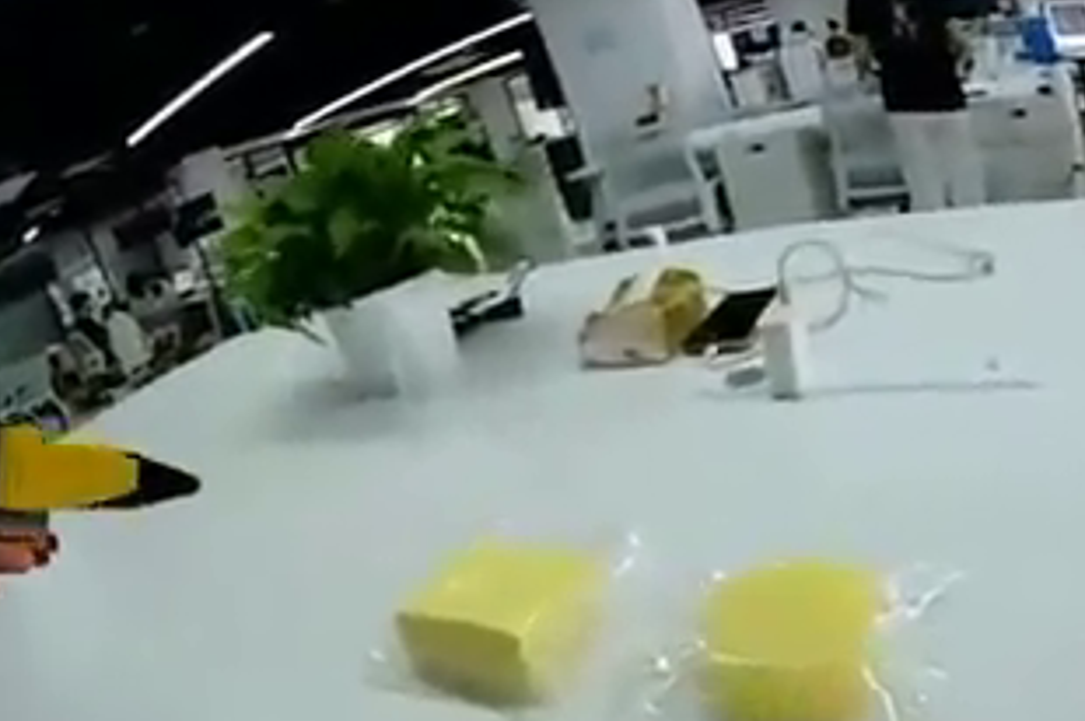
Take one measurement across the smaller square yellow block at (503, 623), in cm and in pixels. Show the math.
Physical span ≈ 10.1 cm
Opposite edges: (401, 613), (592, 632)
Apparent span = √((592 − 401)² + (632 − 613)²) = 192 px
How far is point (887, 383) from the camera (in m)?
0.49
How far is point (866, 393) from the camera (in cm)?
48.8
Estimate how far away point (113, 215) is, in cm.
512.1
